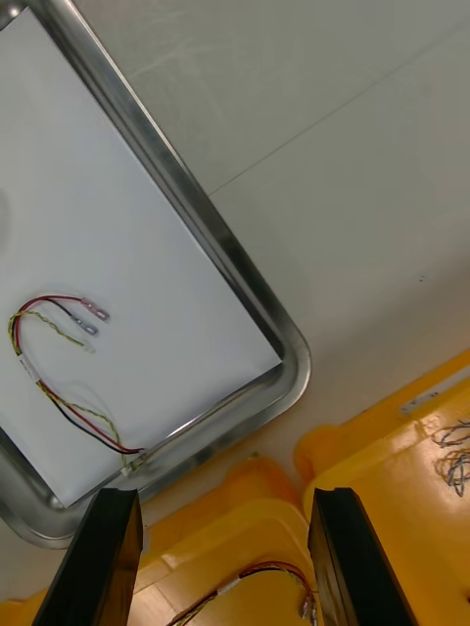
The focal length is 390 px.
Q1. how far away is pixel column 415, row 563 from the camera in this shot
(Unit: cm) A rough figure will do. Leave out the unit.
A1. 33

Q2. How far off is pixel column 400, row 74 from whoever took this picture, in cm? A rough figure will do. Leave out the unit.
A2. 27

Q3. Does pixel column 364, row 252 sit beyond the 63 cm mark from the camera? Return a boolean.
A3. False

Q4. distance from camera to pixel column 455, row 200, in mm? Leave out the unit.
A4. 285

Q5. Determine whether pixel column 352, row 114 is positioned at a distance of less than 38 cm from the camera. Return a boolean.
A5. True

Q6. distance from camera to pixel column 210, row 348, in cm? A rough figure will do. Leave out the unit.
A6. 29

